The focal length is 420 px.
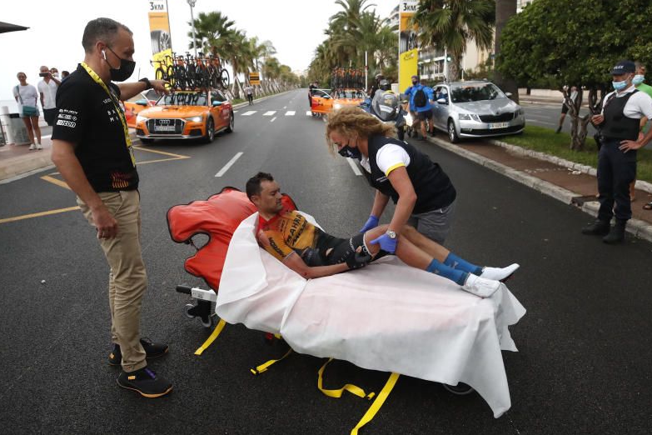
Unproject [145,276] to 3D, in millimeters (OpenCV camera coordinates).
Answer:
(-1149, 371, 2766)

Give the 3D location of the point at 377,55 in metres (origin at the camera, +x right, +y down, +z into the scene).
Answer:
(6.52, -20.37, 52.14)

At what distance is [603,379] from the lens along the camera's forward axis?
2.57 m

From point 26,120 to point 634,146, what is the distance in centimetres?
1400

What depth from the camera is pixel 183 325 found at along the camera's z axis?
3402 mm

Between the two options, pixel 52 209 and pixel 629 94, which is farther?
pixel 52 209

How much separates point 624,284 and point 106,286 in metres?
4.78

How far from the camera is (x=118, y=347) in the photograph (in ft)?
9.69

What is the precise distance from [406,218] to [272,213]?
115 centimetres

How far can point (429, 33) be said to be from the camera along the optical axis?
19.9 m

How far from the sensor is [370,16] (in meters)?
44.7

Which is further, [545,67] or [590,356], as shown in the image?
[545,67]

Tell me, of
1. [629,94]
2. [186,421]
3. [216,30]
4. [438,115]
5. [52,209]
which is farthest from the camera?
[216,30]

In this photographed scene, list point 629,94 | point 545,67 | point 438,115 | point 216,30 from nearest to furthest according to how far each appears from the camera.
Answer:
1. point 629,94
2. point 545,67
3. point 438,115
4. point 216,30

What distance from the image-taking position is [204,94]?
14.1 metres

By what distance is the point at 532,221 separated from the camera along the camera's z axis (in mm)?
5537

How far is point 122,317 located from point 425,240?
200 cm

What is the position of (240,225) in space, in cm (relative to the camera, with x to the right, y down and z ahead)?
(-61, 5, 305)

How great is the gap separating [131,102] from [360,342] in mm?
16430

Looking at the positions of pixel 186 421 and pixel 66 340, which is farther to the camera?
pixel 66 340

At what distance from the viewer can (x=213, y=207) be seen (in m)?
3.30

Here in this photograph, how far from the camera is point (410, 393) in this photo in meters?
2.55

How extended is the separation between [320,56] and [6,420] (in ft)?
263
